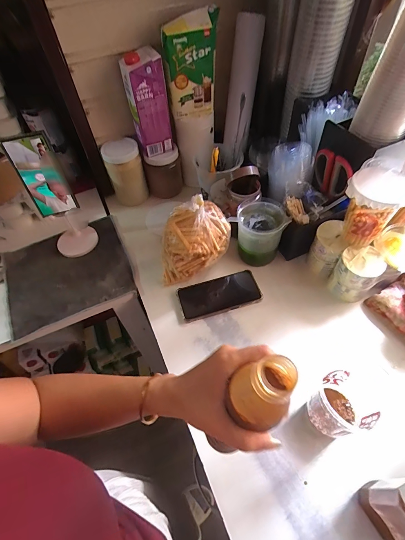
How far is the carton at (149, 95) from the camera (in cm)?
66.1
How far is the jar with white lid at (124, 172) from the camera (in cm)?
75.9
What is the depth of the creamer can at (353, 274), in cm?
57.6
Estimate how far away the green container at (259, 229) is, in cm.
63.3
